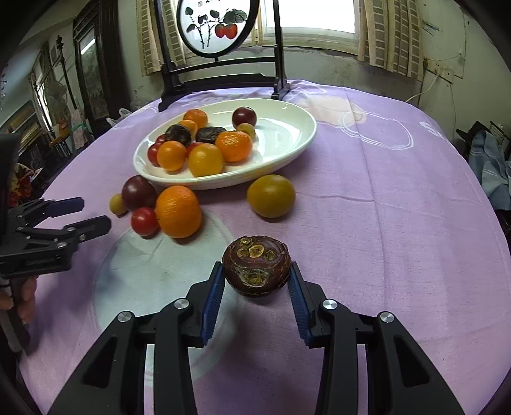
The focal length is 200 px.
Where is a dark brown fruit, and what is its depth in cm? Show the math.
Location: (256, 262)
Opposite edges: (224, 268), (290, 265)
Size in pixels = sqrt((290 - 224)^2 + (268 - 265)^2) = 66 px
Real size: about 3.8 cm
Distance from the camera = focal length * real size / size in pixels = 200 * 3.8 / 66 = 11.5 cm
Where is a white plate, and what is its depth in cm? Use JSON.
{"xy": [284, 127], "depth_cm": 27.2}
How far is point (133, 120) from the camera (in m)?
0.418
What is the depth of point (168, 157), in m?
0.204
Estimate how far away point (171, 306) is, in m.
0.072
